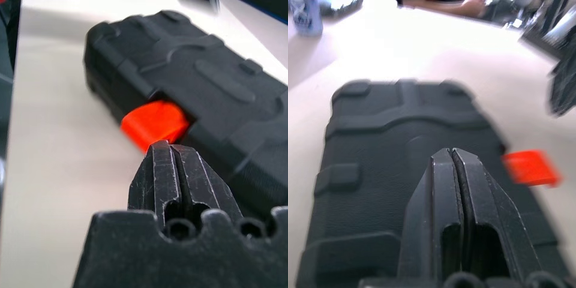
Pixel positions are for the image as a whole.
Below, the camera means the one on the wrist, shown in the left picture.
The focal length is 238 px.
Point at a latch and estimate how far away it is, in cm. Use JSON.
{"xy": [154, 123], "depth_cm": 15.2}
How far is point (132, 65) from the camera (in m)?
0.182
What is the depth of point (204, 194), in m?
0.066
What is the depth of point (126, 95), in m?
0.181
